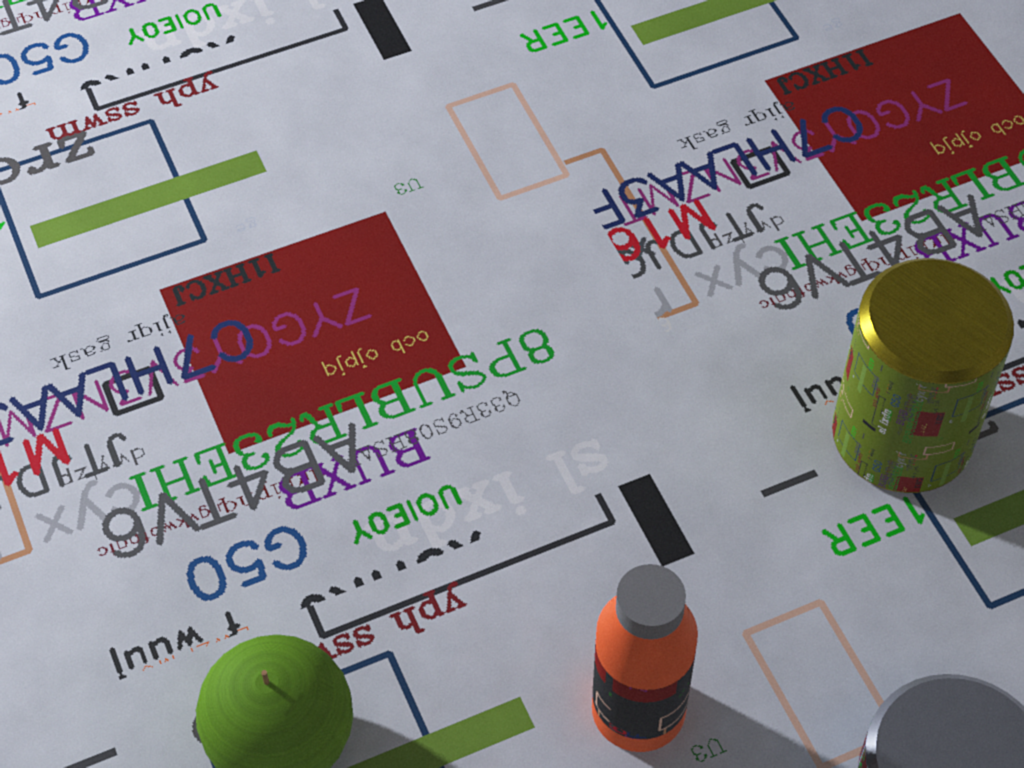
From the viewpoint of this photo, the bottle located at <644, 660> is 84.8 centimetres away.
Between the bottle located at <644, 660> and the can located at <921, 373>, the distance is 19.5 centimetres.
The distance from the camera to the can located at <921, 373> is 91.1 centimetres.
The depth of the spot at pixel <953, 138> is 113.3 centimetres.
The scene depth at the spot at pixel <301, 384> is 104.1 centimetres.
The depth of the spot at pixel <981, 405> is 94.3 centimetres.
The distance separating the spot at pixel <953, 138> and the spot at pixel <878, 724> is roughly 39.6 centimetres.
The camera sees the spot at pixel <262, 705> at a depth of 86.6 centimetres.
